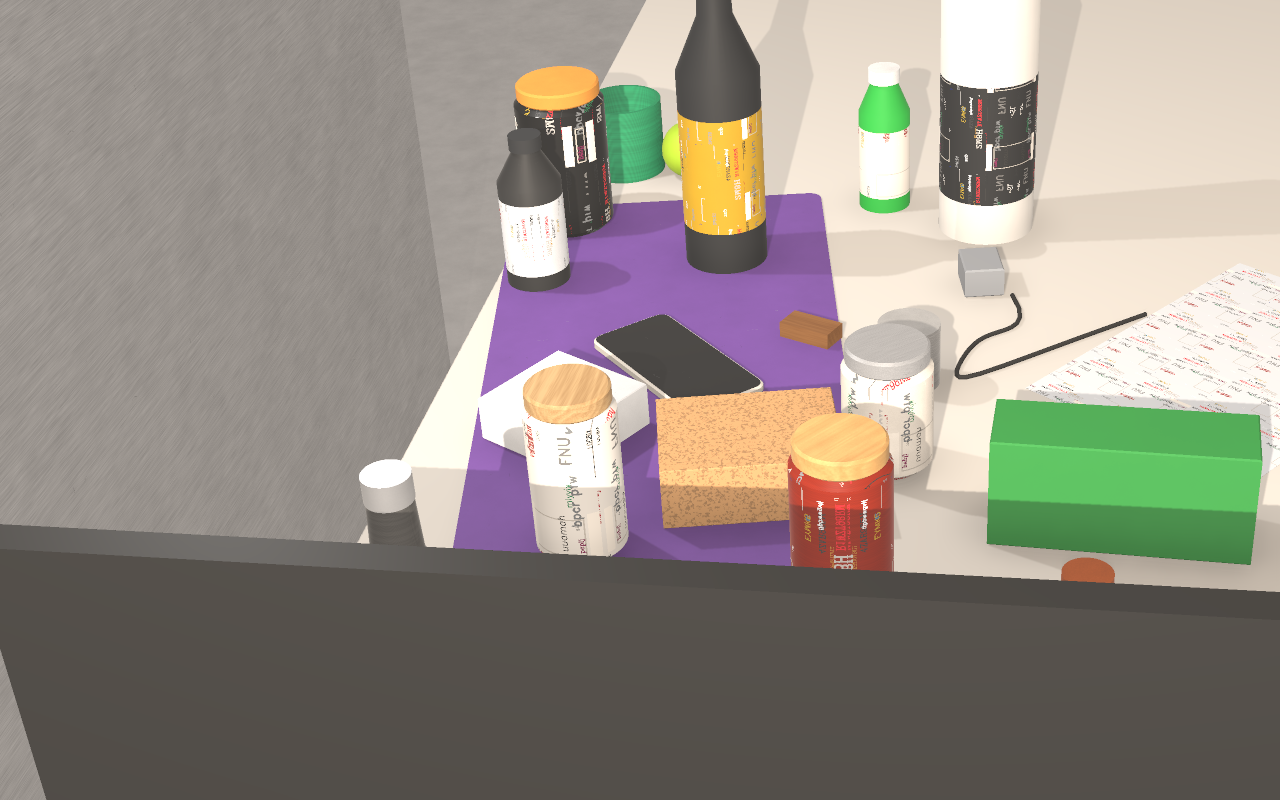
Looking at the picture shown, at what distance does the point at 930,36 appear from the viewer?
2.254m

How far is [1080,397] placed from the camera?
60.59 inches

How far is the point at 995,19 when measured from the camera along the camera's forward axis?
1669 millimetres

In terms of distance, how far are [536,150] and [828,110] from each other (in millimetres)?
488

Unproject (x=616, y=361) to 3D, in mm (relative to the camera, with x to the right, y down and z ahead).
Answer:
(-20, -33, 1628)

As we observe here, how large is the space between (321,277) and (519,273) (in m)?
0.596

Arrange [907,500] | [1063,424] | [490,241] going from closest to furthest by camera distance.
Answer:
1. [1063,424]
2. [907,500]
3. [490,241]

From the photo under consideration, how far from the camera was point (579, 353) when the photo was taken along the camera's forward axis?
165.6 cm

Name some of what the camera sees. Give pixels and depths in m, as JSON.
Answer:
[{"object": "bottle", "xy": [532, 216], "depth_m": 1.721}, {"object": "jar", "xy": [571, 139], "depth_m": 1.796}]

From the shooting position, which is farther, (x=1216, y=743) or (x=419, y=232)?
(x=419, y=232)

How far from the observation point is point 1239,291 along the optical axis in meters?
1.671

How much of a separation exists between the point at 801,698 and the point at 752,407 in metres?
0.601

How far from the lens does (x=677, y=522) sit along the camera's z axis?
141.6 cm

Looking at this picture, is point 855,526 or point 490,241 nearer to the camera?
point 855,526

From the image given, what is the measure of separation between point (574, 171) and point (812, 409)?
1.530ft

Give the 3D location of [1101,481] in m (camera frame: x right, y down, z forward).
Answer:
(0.320, 0.057, 1.326)

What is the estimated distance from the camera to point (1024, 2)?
166.8 centimetres

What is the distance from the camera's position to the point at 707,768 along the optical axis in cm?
90.8
